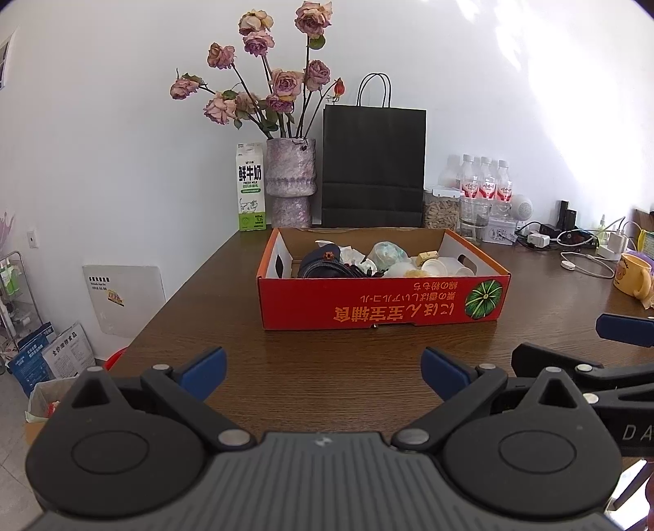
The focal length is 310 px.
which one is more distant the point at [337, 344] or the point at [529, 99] the point at [529, 99]
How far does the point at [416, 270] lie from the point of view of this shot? 38.9 centimeters
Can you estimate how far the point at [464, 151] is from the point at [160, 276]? 108.0 centimeters
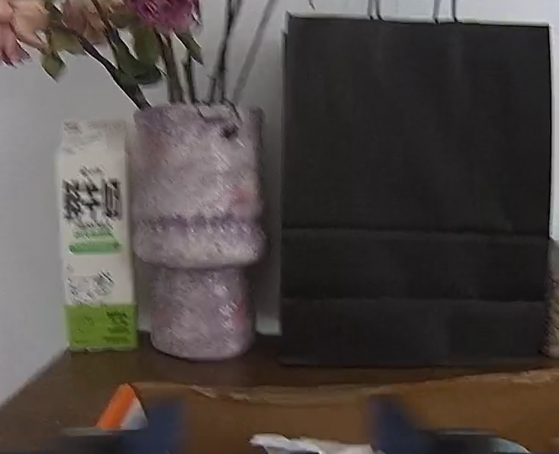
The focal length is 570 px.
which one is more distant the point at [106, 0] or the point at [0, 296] the point at [0, 296]
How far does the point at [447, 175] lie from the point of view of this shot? 50.0 centimeters
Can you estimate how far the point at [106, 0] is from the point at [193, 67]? 12.1 centimeters
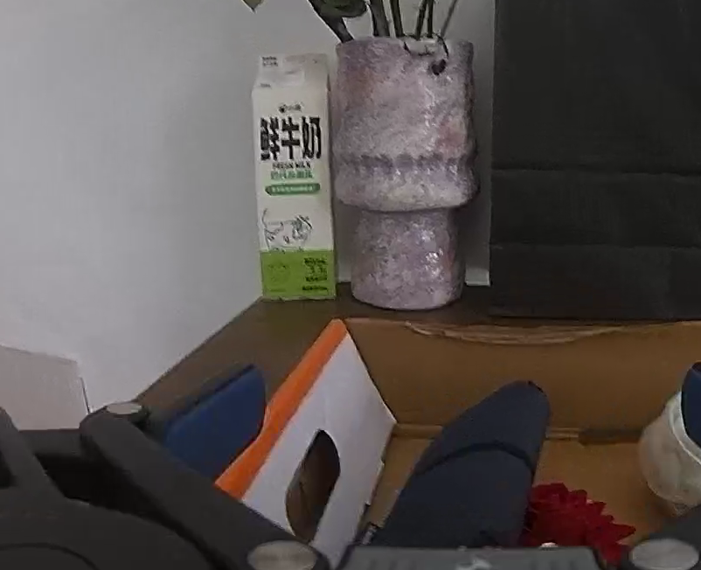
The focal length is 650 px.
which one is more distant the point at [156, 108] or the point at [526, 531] the point at [156, 108]
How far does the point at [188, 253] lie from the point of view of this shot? 77.5 centimeters
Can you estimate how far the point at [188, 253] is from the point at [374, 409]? 48.0 centimeters
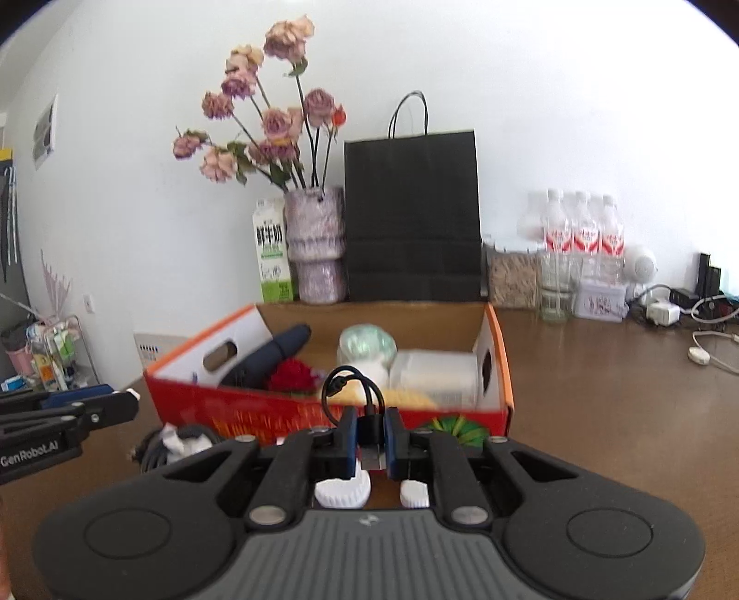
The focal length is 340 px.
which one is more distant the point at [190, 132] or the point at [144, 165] the point at [144, 165]
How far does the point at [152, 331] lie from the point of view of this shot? 110.6 centimeters
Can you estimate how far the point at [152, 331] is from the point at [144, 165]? 60.5 centimeters
